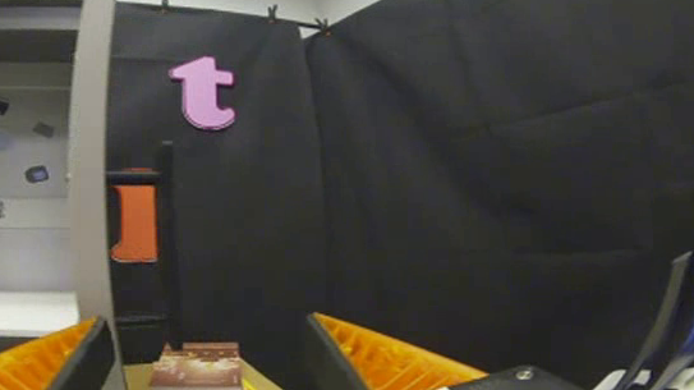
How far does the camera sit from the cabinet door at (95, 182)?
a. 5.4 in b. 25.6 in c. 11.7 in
a.
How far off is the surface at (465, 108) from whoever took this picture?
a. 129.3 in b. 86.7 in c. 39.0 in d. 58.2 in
c.
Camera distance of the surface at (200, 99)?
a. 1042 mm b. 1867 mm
a.
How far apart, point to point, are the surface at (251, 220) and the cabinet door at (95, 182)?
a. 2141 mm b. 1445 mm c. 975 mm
c.
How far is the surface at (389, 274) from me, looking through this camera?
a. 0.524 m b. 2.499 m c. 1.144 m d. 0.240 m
c.
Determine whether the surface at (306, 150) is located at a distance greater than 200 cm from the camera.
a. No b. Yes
a.
